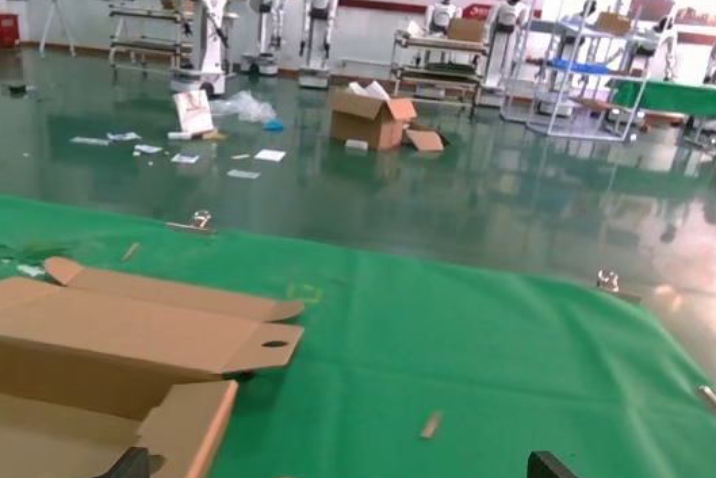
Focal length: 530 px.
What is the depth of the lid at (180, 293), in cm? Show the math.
Real span ~ 29.4 cm
Edges: (46, 269), (297, 315)
Span in pixels = sqrt((297 - 46)**2 + (315 - 269)**2) = 255 px
Distance = focal length * real span / span in pixels = 530 * 29.4 / 255 = 61.1 cm
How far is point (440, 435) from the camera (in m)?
0.442
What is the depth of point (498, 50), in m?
5.179
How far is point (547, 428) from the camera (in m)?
0.460
